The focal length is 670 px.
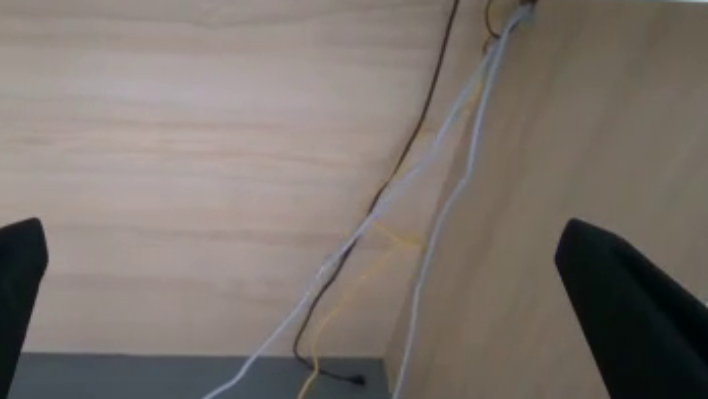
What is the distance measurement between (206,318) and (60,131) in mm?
432

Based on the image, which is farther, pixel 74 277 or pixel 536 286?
pixel 74 277

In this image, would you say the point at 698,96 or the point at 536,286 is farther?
the point at 536,286

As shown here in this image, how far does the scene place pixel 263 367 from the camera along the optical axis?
47.60 inches

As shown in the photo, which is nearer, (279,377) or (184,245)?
(184,245)

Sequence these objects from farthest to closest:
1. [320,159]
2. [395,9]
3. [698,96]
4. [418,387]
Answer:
[418,387]
[320,159]
[395,9]
[698,96]

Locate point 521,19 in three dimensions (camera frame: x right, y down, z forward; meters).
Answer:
(0.187, -0.201, 0.832)

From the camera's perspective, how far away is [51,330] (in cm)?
113.0

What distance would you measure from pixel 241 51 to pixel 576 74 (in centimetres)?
38.5

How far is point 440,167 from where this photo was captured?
0.997 metres

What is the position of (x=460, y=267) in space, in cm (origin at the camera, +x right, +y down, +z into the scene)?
(14.3, 9.7, 95.4)

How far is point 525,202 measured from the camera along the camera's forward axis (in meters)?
0.796

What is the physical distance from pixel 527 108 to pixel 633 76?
17.6 centimetres

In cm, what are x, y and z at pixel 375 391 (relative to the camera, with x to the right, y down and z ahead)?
(3.8, 35.1, 121.9)

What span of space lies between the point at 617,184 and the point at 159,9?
53.1cm

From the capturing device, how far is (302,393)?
1.186m

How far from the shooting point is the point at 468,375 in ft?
2.978

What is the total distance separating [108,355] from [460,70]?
0.775 meters

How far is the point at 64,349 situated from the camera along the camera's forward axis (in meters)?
1.161

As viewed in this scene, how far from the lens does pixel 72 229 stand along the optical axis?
3.248 ft

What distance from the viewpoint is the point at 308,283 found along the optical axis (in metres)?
1.132

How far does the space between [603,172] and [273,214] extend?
19.86 inches

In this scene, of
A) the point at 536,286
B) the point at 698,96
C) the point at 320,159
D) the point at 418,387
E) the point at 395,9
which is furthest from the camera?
the point at 418,387
